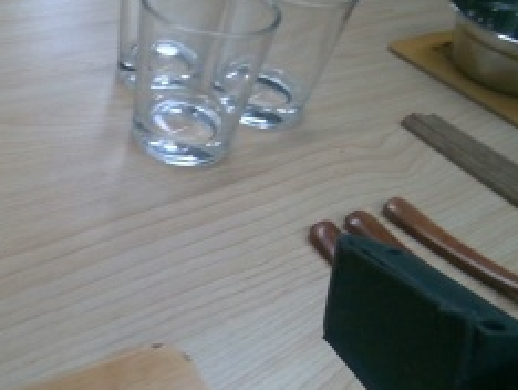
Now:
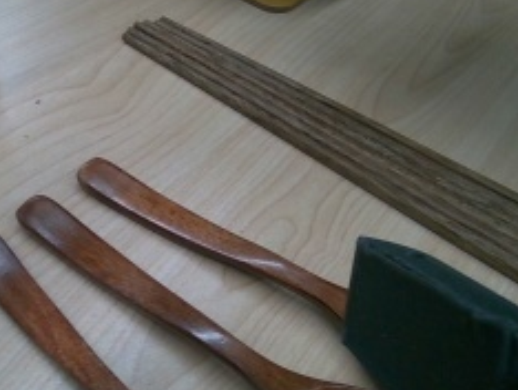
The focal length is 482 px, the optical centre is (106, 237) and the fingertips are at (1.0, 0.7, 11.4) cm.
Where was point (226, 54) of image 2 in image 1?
[489, 152]
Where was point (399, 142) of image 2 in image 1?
out of view
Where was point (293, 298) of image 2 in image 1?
out of view
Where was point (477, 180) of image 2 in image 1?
out of view
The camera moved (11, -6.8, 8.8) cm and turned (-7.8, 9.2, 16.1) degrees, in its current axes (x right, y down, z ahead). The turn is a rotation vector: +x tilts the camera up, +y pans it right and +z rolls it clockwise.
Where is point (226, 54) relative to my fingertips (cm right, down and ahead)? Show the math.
In image 1: (489, 152)
Lens distortion: small
Corrected for the turn = (489, 152) rotated by (7.8, -9.2, -16.1) degrees = (347, 7)
Disparity in x = 347 - 226 = 121 px
Pixels from centre = 347 - 106 = 241 px
Depth = (focal length * move right - pixels from centre * move ahead) / disparity = (482 * 11 - 241 * 8.8) / 121 = (5302 - 2120.8) / 121 = 3181.2 / 121 = 26.3 cm
Right of the camera = (x - centre x) * depth / focal length = (226 - 106) * 26.3 / 482 = 6.5 cm
Down from the camera = (y - centre y) * depth / focal length = (54 - 237) * 26.3 / 482 = -10.0 cm
Offset = (right, down, depth) - fingertips = (6.5, -10.0, 26.3) - (1.0, 0.7, 11.4) = (5.5, -10.7, 14.9) cm
Would closing now pinch that exact spot? no
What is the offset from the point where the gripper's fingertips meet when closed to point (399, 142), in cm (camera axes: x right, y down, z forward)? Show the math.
In image 1: out of view, so can't triangulate
Depth by eye ~ 22.1 cm
Right of the camera = (x - centre x) * depth / focal length = (399 - 106) * 22.1 / 482 = 13.4 cm
Down from the camera = (y - centre y) * depth / focal length = (142 - 237) * 22.1 / 482 = -4.4 cm
Offset = (right, down, depth) - fingertips = (13.4, -4.4, 22.1) - (1.0, 0.7, 11.4) = (12.4, -5.1, 10.7) cm
Would closing now pinch that exact spot? no
